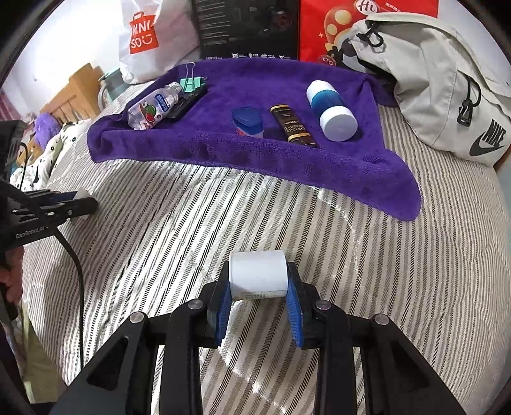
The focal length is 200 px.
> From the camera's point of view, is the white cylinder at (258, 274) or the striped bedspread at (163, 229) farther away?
striped bedspread
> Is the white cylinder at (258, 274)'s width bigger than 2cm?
Yes
